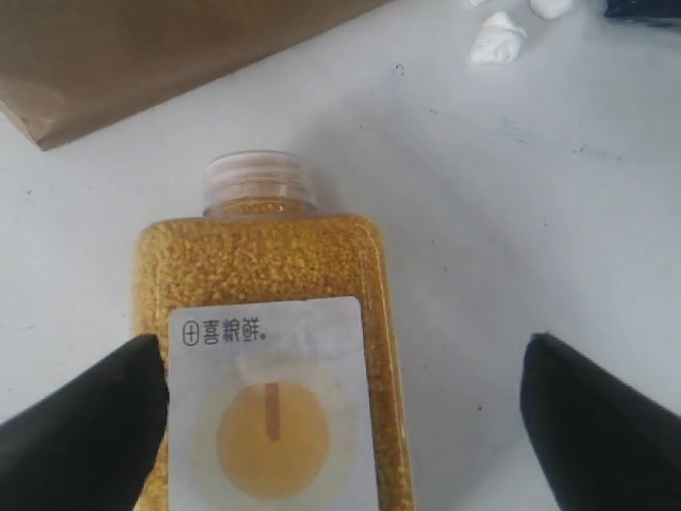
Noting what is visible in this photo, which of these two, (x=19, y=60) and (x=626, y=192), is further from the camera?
(x=626, y=192)

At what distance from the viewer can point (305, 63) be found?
246 millimetres

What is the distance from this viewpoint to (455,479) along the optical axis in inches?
8.00

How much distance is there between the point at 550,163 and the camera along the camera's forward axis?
0.25 m

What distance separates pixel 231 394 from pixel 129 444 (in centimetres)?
5.1

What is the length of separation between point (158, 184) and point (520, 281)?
0.16 metres

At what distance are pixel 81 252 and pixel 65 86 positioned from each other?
0.220ft

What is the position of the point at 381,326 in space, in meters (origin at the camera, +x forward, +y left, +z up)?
(0.163, -0.013, -0.029)

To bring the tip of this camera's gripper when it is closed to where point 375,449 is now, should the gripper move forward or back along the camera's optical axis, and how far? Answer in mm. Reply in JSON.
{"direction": "forward", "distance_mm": 32}

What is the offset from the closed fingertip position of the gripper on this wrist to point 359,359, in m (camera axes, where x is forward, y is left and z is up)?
(0.038, -0.004, -0.006)

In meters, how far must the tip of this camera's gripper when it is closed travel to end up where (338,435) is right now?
0.04

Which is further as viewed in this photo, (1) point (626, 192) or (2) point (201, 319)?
(1) point (626, 192)

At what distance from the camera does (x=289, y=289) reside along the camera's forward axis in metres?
0.16

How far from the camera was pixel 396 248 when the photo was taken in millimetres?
226

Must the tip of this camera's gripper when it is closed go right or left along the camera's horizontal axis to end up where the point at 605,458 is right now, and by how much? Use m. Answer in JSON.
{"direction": "right", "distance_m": 0.042}

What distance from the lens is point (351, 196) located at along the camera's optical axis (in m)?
0.23

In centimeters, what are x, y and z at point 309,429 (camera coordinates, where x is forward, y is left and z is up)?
(15.0, 0.9, -5.6)

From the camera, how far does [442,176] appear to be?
239 millimetres

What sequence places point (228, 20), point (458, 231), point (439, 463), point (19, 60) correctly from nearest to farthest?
point (19, 60) → point (228, 20) → point (439, 463) → point (458, 231)

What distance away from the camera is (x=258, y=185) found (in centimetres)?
17.4

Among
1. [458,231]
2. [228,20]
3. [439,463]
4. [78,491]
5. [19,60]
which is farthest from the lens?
[458,231]

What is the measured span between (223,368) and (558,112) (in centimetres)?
20.2

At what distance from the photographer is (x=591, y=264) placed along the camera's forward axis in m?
0.24

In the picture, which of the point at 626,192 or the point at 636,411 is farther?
the point at 626,192

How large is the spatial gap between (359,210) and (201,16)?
0.10 meters

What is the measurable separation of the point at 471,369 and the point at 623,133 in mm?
142

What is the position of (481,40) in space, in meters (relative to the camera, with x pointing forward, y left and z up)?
(0.262, -0.071, 0.095)
